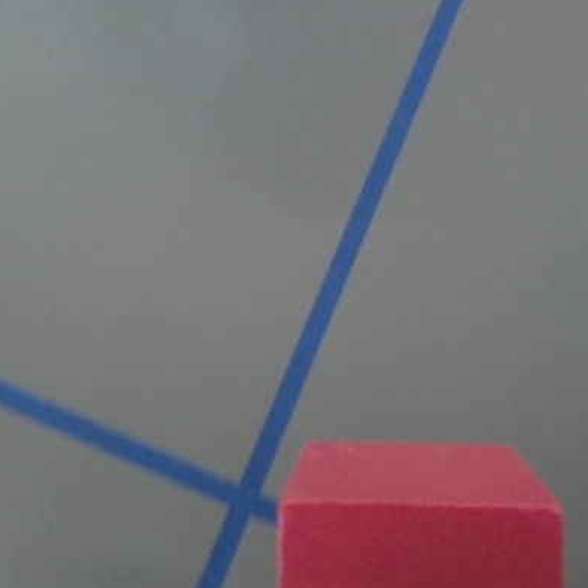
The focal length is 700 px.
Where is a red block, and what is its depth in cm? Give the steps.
Location: (412, 543)
Edge pixels: (280, 542), (561, 542)
Size in pixels = 561 − 280 = 281 px
Real size ≈ 5.0 cm
Distance = focal length × real size / size in pixels = 700 × 5.0 / 281 = 12.5 cm
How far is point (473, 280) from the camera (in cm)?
31.8
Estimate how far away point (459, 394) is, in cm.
31.0
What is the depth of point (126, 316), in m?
0.309
